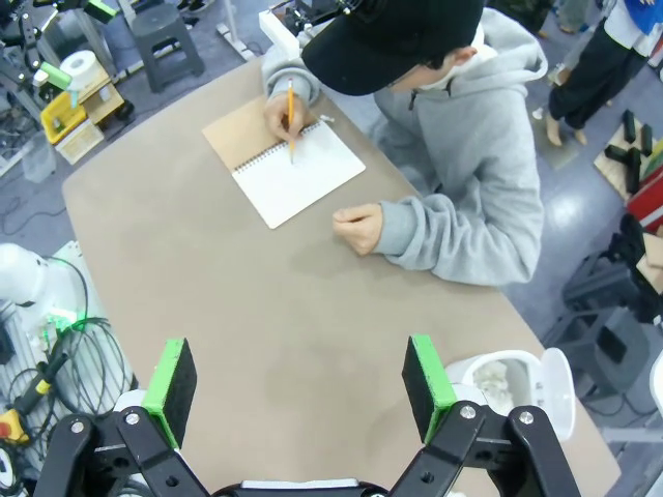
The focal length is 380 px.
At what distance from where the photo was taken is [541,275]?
1553 mm

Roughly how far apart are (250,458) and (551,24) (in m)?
3.269

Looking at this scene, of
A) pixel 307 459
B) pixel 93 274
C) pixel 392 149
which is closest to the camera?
pixel 307 459

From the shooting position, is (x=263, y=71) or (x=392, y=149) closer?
(x=263, y=71)

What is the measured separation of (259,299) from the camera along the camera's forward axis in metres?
0.605

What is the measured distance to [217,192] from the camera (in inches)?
26.41

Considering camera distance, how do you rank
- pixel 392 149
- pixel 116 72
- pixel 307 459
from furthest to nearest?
pixel 116 72 → pixel 392 149 → pixel 307 459

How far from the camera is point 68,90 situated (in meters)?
1.424

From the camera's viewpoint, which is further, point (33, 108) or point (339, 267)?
point (33, 108)

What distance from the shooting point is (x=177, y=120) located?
0.731 meters

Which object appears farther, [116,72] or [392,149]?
[116,72]

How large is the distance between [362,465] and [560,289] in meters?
1.446

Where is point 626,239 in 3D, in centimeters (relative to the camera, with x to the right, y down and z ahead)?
(112.0, -6.7, 112.7)

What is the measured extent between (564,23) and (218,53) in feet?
8.472

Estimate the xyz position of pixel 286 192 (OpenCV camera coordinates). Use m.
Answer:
(-0.081, -0.117, 0.667)

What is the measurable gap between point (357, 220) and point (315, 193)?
13.9cm

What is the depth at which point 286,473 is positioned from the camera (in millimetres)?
513

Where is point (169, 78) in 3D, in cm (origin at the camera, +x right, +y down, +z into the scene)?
(-93.6, -103.2, 186.8)

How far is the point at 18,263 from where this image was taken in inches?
20.96

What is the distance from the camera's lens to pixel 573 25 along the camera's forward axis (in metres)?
2.115

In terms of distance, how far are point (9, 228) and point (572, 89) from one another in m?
3.069

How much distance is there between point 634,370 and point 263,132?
141.6 cm

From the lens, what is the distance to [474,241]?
563 millimetres
